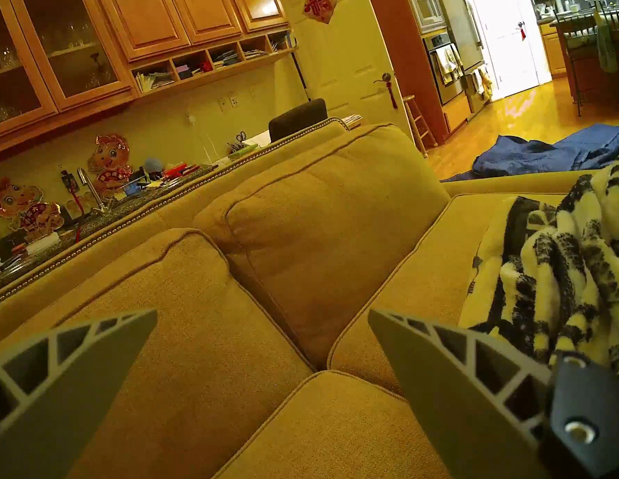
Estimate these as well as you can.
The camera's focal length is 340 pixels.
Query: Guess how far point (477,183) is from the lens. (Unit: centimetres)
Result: 92.8 centimetres
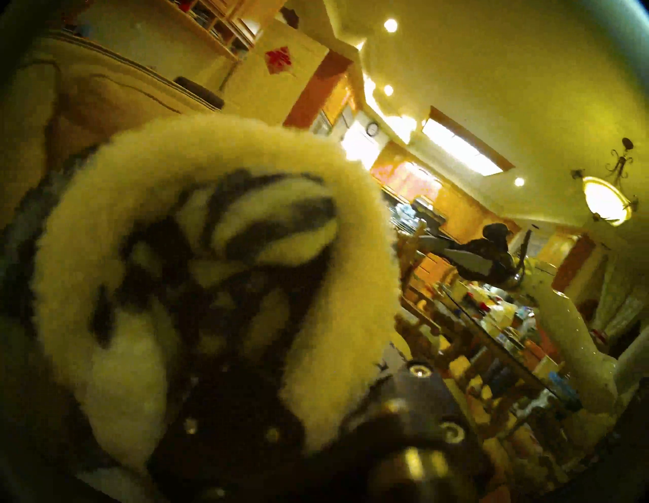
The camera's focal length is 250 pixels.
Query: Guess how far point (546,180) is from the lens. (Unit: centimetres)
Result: 303.6 centimetres
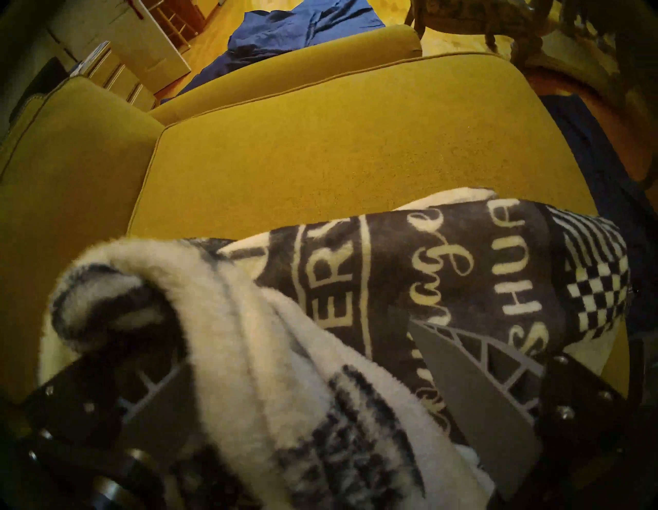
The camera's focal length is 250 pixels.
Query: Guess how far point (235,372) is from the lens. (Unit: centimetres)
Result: 6.4 centimetres
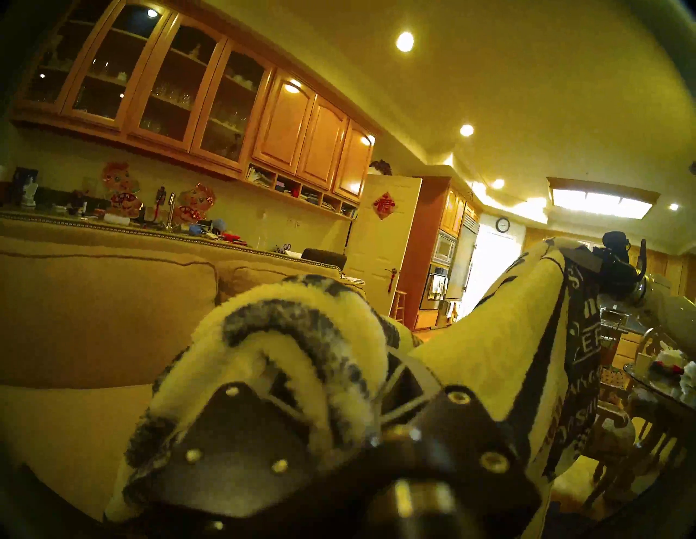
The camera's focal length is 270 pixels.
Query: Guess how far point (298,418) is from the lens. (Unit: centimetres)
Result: 7.6 centimetres
